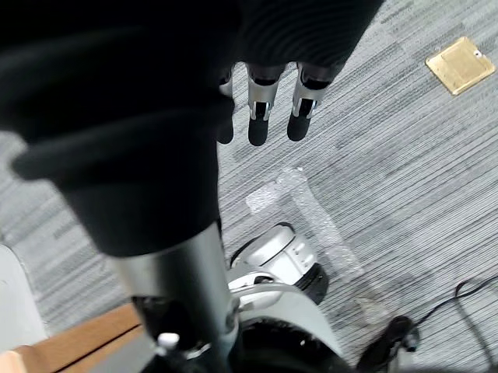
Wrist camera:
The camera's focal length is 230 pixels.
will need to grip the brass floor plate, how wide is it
About 0.128m.
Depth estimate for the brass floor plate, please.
It's about 0.620m away.
